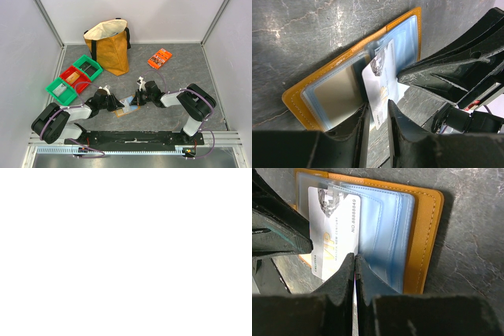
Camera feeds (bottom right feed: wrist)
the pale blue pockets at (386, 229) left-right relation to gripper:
Right
